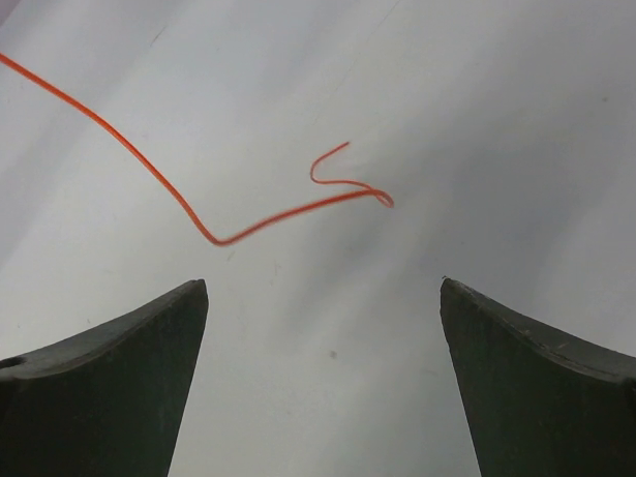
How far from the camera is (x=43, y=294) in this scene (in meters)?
0.37

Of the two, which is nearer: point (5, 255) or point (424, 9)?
point (424, 9)

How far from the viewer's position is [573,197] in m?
0.22

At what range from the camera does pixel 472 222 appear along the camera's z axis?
242 millimetres

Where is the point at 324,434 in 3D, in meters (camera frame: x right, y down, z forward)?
(0.004, 0.120, 0.245)

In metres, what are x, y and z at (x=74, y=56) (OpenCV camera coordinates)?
(-0.261, -0.195, 0.436)

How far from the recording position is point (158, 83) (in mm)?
375

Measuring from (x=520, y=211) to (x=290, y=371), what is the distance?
0.568 feet

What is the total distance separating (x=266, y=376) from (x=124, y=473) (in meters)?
0.18

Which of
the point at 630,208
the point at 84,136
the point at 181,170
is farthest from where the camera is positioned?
the point at 84,136

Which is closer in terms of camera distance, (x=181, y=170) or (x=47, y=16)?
(x=181, y=170)

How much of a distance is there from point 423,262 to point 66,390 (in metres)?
0.21

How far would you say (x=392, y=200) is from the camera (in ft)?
0.87

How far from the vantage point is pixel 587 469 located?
69 millimetres

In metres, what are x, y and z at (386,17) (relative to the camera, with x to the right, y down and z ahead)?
(0.051, -0.165, 0.300)

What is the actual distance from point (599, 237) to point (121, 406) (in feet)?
0.77

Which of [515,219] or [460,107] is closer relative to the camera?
[515,219]

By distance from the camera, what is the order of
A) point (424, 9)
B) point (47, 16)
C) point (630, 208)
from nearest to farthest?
1. point (630, 208)
2. point (424, 9)
3. point (47, 16)

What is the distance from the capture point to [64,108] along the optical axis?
0.42 m

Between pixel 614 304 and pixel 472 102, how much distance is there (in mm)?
144

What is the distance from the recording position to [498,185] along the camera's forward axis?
9.49 inches

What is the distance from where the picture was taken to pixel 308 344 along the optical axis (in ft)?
0.86

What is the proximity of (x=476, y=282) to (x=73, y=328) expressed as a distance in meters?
0.33
